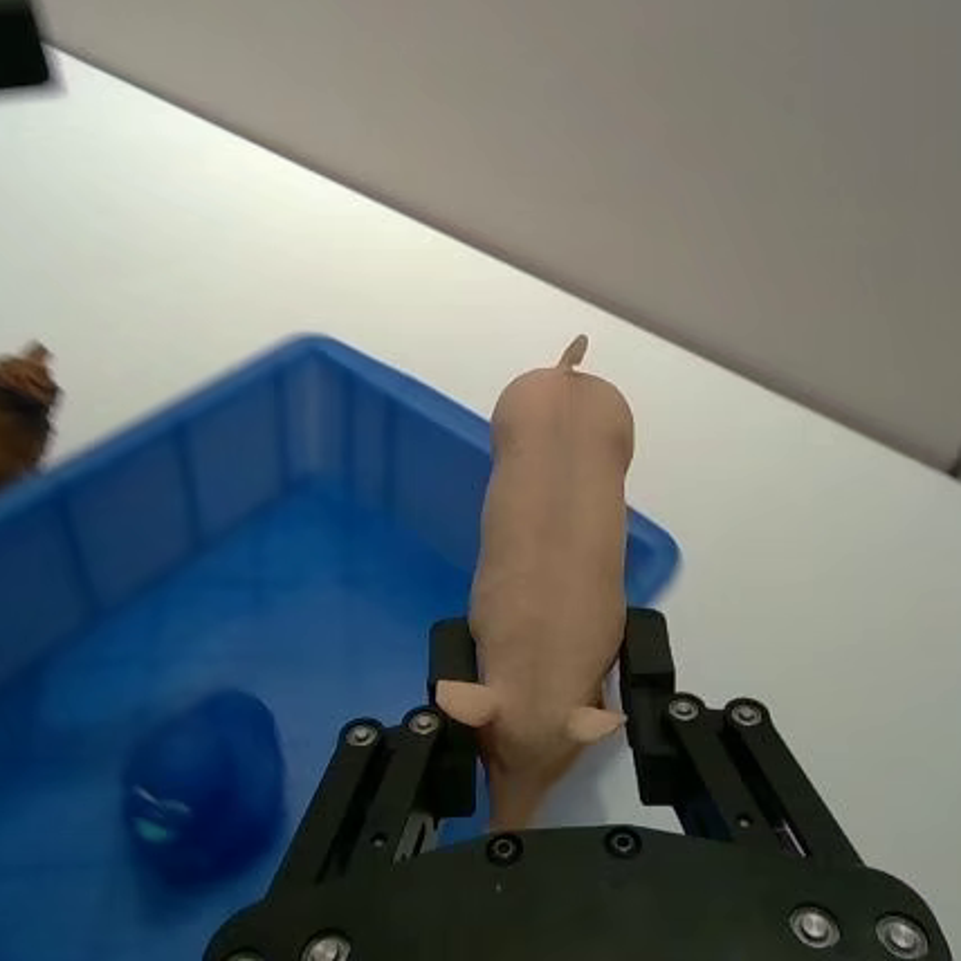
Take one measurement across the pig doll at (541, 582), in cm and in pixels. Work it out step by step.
Real size: about 2.8 cm
Endpoints: (474, 579), (622, 587)
Size in pixels = sqrt((622 - 474)^2 + (587 - 579)^2) = 148 px
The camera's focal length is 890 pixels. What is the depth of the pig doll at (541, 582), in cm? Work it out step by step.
Distance from the camera = focal length * real size / size in pixels = 890 * 2.8 / 148 = 16.8 cm
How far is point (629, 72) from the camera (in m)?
0.466
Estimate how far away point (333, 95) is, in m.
0.587
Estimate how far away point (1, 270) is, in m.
0.481
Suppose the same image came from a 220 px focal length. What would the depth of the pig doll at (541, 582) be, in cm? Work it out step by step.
Distance from the camera = focal length * real size / size in pixels = 220 * 2.8 / 148 = 4.2 cm
